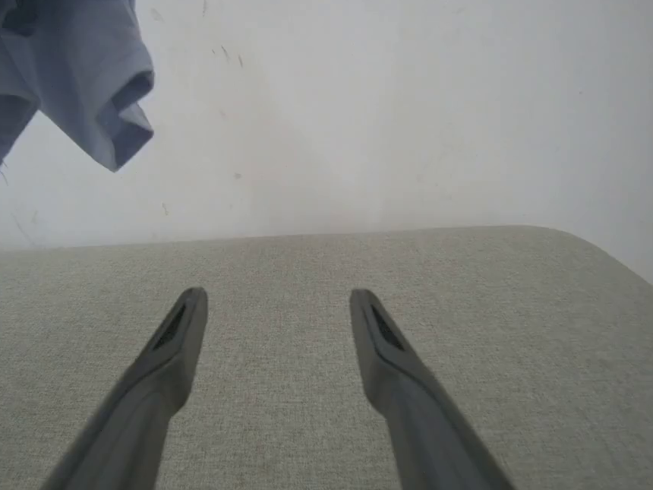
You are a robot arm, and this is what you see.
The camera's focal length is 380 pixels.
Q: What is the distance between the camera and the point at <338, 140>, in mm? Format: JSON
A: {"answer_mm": 532}
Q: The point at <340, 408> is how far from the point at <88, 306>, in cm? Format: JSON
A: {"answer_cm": 24.4}
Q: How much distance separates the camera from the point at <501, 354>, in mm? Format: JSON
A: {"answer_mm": 284}
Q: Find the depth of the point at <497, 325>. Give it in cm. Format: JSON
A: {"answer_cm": 31.3}
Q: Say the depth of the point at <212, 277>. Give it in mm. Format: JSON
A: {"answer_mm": 362}
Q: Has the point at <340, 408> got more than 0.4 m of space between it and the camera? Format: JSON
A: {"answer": false}
